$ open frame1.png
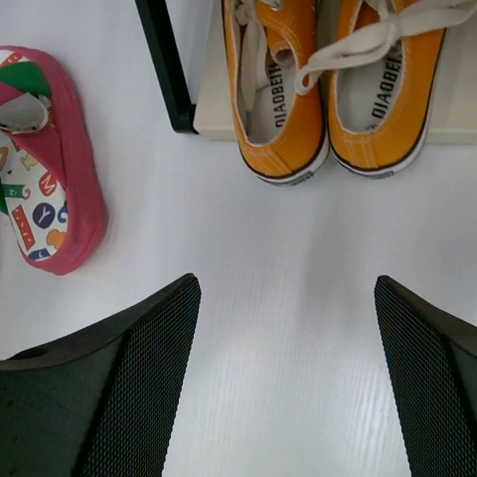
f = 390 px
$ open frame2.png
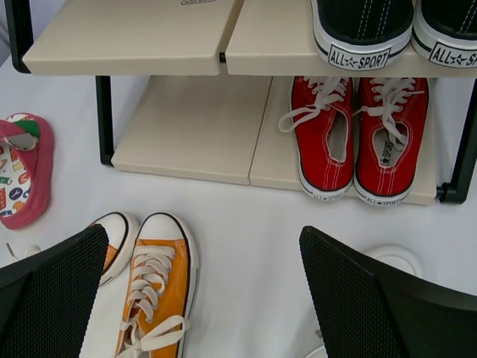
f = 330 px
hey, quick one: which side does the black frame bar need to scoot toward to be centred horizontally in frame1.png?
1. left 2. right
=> 2
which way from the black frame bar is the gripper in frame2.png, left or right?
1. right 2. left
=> 2
